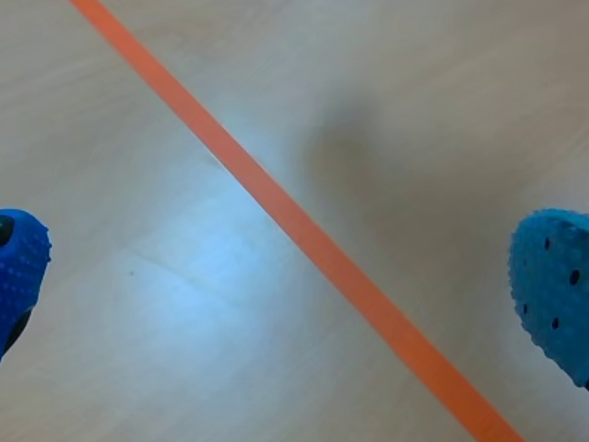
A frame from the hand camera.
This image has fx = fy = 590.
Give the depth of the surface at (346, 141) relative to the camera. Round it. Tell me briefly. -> In camera coordinates, the surface at (346, 141) has a depth of 40 cm.
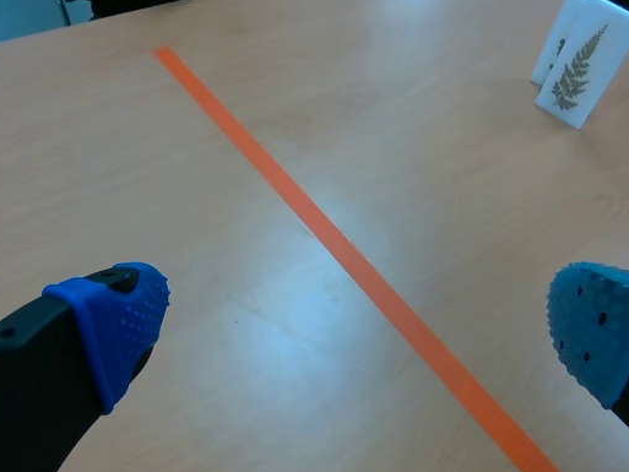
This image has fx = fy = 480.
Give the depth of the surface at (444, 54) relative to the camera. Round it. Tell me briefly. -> In camera coordinates, the surface at (444, 54) has a depth of 55 cm.
